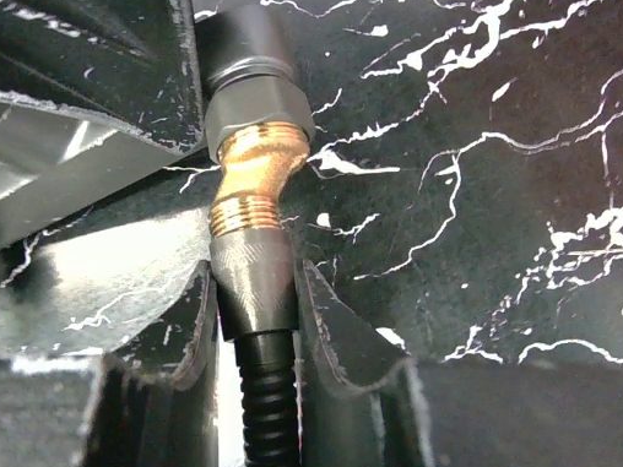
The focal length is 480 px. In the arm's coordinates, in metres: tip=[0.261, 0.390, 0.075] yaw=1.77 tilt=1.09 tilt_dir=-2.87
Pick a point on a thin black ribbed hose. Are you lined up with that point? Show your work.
Thin black ribbed hose: pixel (266, 434)
Going straight down, the gripper lands at: (262, 268)
Gap right in the image ≈ 0.005 m
Gap up in the image ≈ -0.040 m
Image right, in the arm's axes = (cos(yaw), sin(yaw)) = (cos(1.77), sin(1.77)) = (-0.198, 0.980)
Image up, in the arm's axes = (-sin(yaw), cos(yaw)) = (-0.980, -0.198)
Move = gap right × image right + gap up × image up = 0.005 × (-0.198, 0.980) + (-0.040) × (-0.980, -0.198) = (0.038, 0.013) m
Goal = tip + move = (0.261, 0.390) + (0.038, 0.013) = (0.299, 0.403) m
Distance to move = √(0.038² + 0.013²) = 0.040 m
Lined up (within 0.02 m)? 0.040 ≥ 0.02, so no
